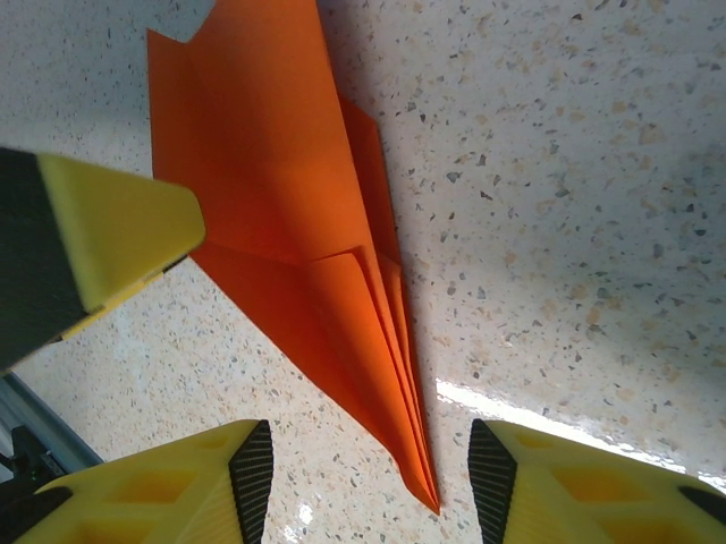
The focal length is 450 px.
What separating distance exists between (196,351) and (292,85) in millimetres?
147

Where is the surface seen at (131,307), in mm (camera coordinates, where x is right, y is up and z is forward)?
(-146, -19, 277)

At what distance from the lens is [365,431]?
0.554 feet

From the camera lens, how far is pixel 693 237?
0.100 m

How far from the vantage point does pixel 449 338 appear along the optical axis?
0.464 ft

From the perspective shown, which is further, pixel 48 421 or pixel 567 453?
pixel 48 421

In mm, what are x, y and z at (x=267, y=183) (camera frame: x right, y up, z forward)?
(-39, 37, 177)

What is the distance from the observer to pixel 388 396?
0.506 ft

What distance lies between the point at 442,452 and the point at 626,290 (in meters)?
0.078

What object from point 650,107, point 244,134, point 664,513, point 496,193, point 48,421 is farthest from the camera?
point 48,421

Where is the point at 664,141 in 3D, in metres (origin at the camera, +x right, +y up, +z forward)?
(0.069, 0.031, 0.101)

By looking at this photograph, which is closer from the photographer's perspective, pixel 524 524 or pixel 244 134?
pixel 524 524

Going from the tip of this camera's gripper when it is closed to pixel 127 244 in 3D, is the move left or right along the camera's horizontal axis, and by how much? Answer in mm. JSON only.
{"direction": "left", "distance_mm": 57}

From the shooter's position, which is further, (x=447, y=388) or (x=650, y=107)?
(x=447, y=388)

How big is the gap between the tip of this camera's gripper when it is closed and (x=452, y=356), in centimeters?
5.6

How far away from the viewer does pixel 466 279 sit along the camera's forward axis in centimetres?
13.5

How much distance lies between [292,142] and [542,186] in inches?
3.61

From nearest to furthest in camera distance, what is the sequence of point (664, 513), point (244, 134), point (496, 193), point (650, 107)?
point (664, 513) → point (650, 107) → point (496, 193) → point (244, 134)

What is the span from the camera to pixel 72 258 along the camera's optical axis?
94mm

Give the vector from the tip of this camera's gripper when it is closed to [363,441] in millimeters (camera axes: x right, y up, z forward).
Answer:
(-2, -29, 77)

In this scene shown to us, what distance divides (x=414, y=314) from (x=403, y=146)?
5.5 cm

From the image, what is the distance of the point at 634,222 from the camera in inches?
4.18

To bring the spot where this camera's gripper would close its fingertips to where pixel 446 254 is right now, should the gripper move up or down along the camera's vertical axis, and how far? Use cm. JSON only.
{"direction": "up", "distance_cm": 4.2}

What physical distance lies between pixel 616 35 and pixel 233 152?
0.144 m

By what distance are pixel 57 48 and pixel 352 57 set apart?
26.2 cm

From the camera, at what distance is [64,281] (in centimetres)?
9.3

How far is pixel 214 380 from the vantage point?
0.751 ft
